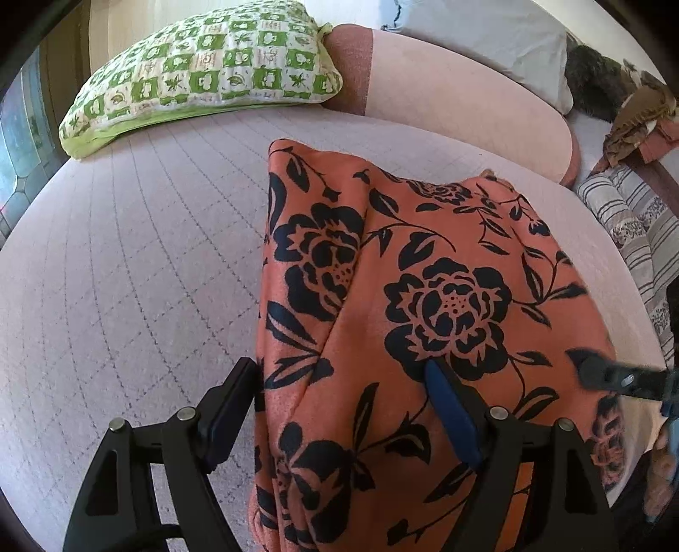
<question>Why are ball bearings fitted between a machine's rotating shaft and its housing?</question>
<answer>They reduce friction so the shaft can turn smoothly.</answer>
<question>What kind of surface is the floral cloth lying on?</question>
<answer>It is lying on a pale bed-like surface with a quilted diamond pattern.</answer>
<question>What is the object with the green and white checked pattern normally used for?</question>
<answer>Resting your head on</answer>
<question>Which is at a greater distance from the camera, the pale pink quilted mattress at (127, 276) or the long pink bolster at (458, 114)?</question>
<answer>long pink bolster</answer>
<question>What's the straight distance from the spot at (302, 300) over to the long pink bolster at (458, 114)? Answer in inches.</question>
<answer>25.5</answer>
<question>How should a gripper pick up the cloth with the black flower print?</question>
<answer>Pinch a fold and lift gently</answer>
